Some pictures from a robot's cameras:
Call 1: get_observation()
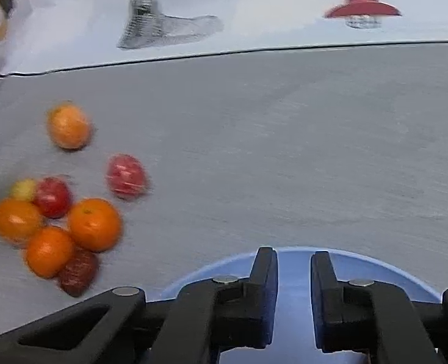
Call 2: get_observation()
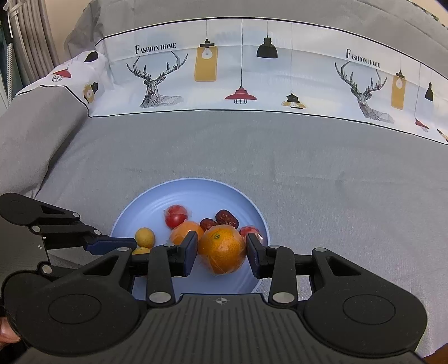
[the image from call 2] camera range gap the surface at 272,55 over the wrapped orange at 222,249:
13.7 inches
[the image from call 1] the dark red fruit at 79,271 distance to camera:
11.3 inches
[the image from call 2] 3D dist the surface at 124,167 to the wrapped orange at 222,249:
12.2 inches
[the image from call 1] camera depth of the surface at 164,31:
19.8 inches
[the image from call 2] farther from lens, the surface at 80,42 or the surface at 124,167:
The surface at 80,42
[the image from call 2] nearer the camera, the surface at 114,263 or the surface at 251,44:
The surface at 114,263
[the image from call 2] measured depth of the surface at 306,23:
16.1 inches
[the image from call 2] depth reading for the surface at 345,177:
12.5 inches
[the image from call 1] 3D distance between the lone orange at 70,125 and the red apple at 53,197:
2.9 inches
